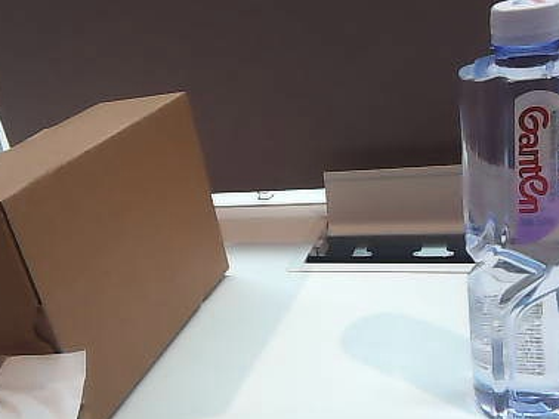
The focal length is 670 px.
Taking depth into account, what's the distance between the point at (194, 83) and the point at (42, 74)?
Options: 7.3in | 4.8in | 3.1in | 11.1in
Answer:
7.3in
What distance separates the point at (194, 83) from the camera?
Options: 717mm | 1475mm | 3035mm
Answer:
717mm
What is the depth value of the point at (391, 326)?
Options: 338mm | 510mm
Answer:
510mm
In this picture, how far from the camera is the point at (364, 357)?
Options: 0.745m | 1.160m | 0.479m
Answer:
0.479m
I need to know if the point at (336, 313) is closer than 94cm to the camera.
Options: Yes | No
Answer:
Yes
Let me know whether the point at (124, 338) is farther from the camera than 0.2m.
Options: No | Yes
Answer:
Yes
